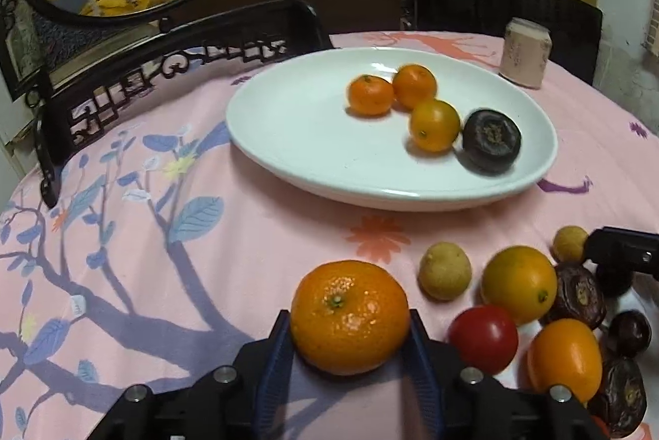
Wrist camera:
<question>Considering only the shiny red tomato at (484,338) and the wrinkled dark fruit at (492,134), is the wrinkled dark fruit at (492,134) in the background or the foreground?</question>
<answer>the background</answer>
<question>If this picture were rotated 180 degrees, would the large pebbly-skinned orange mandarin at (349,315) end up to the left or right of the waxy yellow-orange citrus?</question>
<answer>right</answer>
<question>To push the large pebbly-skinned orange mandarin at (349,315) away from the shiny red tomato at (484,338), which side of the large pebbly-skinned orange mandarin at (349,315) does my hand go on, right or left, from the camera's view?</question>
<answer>right</answer>
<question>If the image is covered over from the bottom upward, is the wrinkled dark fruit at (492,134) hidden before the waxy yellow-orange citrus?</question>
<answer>no</answer>
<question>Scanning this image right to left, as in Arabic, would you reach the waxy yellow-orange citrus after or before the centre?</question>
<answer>before</answer>
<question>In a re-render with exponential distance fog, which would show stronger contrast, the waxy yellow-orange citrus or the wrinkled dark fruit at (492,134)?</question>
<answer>the waxy yellow-orange citrus</answer>
